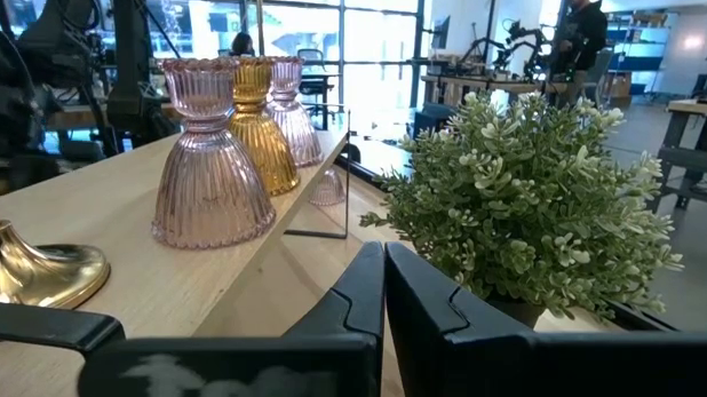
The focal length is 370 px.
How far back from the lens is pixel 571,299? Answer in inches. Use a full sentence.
The distance from the camera to pixel 571,299 is 8.6 in.
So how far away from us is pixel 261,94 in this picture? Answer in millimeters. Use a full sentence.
Relative to the camera, pixel 261,94 sits at a depth of 263 mm.
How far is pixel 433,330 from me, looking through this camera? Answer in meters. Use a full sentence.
The estimated depth of pixel 433,330 from the camera is 0.066 m.
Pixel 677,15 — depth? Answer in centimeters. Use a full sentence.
In this image, the depth of pixel 677,15 is roughly 378.4 cm.
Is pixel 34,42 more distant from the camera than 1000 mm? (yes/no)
No
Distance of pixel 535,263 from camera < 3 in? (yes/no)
No
